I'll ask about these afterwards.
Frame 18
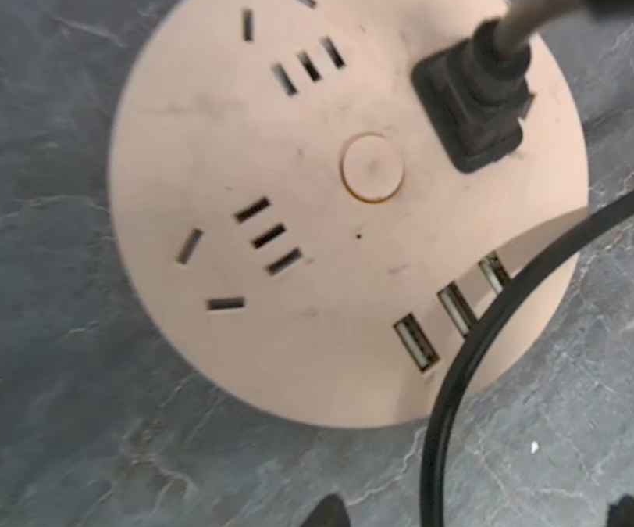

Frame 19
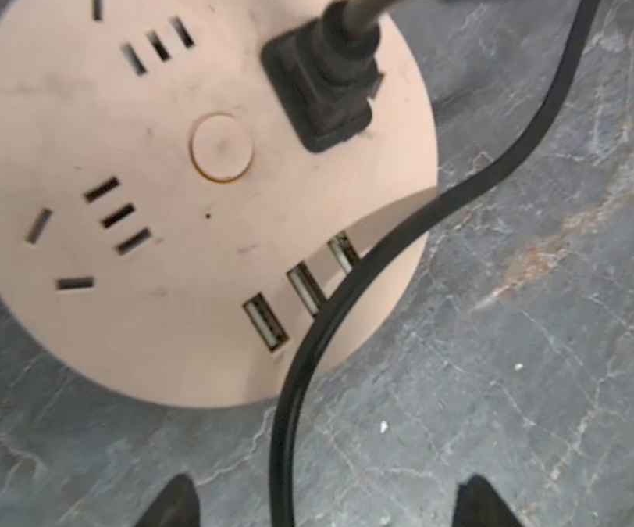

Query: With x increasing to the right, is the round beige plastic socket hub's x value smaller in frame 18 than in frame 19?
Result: no
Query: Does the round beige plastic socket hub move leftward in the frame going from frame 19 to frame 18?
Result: no
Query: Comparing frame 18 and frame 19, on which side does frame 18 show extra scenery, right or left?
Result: left
